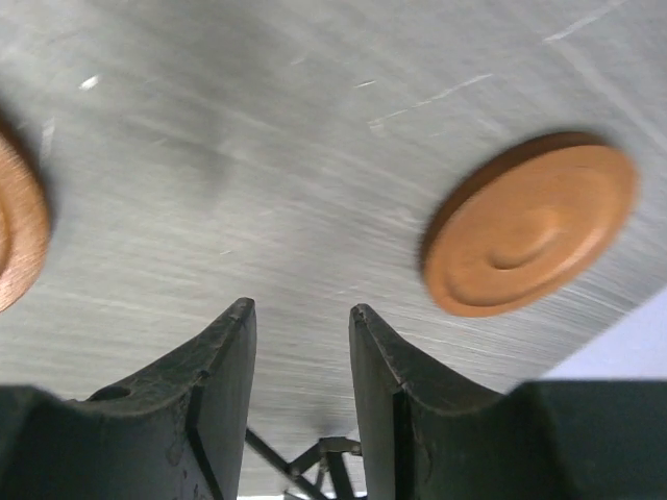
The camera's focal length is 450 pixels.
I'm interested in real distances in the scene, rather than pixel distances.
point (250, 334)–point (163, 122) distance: 73 millimeters.
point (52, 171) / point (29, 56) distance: 36 millimeters.
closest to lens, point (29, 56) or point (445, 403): Point (445, 403).
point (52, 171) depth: 141 millimeters.
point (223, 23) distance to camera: 128 millimeters.
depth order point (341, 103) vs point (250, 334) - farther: Point (341, 103).
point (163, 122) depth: 142 millimeters.
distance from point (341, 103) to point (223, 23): 47 millimeters.
